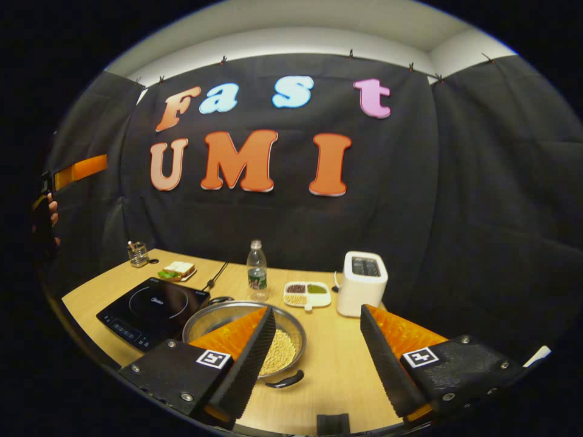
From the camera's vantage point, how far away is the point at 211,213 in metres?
0.873

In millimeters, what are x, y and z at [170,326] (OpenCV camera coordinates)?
(-298, 275, 341)

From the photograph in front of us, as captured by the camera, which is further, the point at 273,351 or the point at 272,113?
the point at 272,113

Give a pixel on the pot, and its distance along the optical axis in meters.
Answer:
(280, 354), 0.320 meters

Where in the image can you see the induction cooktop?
(155, 309)

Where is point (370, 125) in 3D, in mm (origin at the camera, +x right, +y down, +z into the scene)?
(321, -461, 728)

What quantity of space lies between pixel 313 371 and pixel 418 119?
1.105 m

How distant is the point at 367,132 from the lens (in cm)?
73.7

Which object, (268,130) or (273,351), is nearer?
(273,351)

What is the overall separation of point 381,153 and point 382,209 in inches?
10.95

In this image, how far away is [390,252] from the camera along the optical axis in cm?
82.9

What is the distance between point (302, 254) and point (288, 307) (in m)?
0.372

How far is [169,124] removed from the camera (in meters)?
0.774

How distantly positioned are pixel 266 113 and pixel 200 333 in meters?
0.898

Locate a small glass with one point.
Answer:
(138,254)

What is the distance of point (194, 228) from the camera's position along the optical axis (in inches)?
35.35

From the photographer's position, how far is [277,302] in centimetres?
55.0

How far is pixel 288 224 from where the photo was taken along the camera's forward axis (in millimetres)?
849

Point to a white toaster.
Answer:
(362,283)

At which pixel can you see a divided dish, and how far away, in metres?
[306, 294], 0.581 metres

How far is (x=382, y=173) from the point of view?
30.13 inches

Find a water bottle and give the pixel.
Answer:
(257,269)
